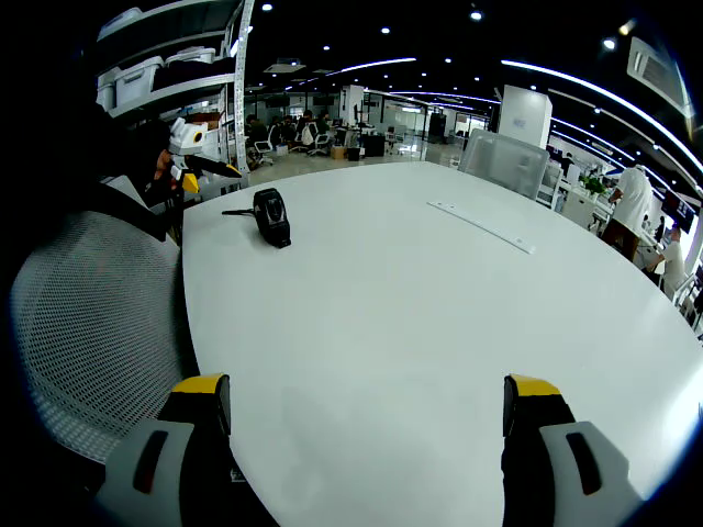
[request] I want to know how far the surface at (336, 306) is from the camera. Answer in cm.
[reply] The camera is 28 cm from the surface at (336, 306).
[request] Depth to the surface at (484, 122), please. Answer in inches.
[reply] Somewhere near 186 in.
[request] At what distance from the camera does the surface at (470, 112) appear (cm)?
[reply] 493 cm.
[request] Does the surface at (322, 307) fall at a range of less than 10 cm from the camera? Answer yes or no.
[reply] no
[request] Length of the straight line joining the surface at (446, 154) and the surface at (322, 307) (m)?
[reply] 5.66 m
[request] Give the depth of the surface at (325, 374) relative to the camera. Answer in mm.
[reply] Somewhere near 206 mm.
